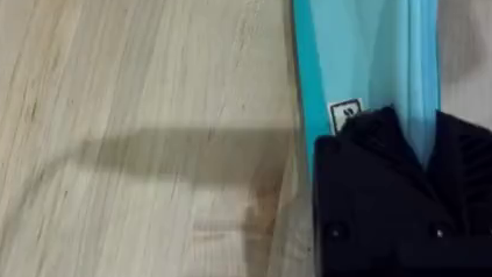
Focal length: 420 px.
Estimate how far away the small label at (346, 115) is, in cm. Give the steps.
Real size: about 1.5 cm
Edge pixels: (330, 119), (360, 112)
Size in the image = sqrt((360 - 330)^2 + (119 - 112)^2) = 31 px
Distance = focal length * real size / size in the image = 420 * 1.5 / 31 = 20.3 cm
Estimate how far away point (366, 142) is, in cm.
16.1
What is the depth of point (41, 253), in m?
0.226
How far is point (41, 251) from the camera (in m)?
0.226
